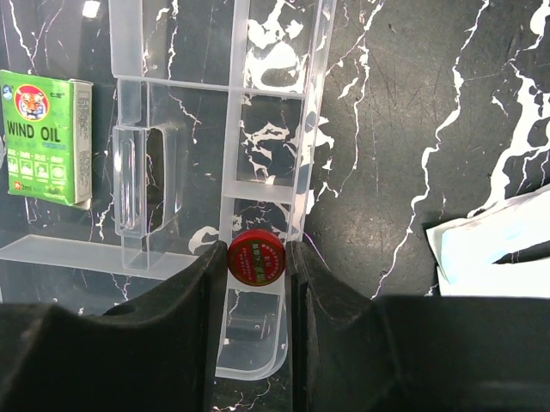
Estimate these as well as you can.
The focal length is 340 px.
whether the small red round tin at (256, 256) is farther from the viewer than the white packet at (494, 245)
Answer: Nope
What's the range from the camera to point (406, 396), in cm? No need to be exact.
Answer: 3 cm
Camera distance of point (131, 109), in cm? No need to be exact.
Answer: 17 cm
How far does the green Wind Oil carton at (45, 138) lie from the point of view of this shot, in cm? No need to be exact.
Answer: 15 cm
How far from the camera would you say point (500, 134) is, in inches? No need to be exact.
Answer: 6 in
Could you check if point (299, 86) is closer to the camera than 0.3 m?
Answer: Yep
